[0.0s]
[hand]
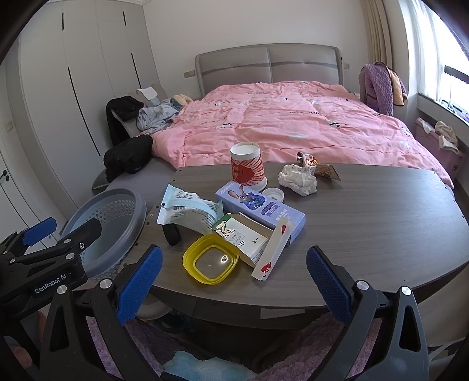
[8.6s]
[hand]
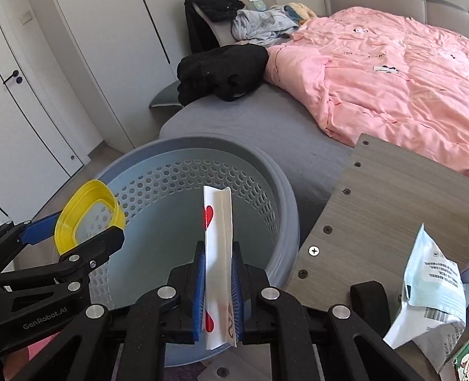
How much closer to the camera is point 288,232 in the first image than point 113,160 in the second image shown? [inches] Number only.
52.1
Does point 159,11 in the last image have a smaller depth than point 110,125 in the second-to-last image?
Yes
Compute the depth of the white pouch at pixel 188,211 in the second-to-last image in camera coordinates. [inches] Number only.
10.4
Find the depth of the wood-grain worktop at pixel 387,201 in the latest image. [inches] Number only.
7.5
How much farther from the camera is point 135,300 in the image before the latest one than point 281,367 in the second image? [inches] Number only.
0.9
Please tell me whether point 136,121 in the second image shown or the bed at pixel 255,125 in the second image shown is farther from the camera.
point 136,121 in the second image shown
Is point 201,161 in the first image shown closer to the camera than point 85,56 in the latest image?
Yes
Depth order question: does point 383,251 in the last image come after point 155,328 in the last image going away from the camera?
Yes
